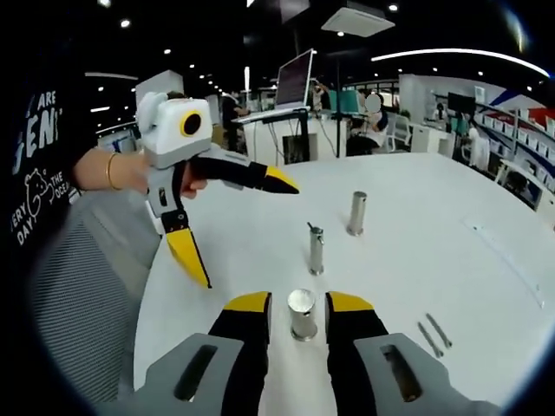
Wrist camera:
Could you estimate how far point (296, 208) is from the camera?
about 34.4 cm
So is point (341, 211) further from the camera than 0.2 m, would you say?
yes
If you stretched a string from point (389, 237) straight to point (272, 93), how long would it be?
about 504.2 cm
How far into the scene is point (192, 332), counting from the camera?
about 14.6 cm
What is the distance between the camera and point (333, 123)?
about 187.8 cm
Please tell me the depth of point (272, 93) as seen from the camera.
about 412.2 cm
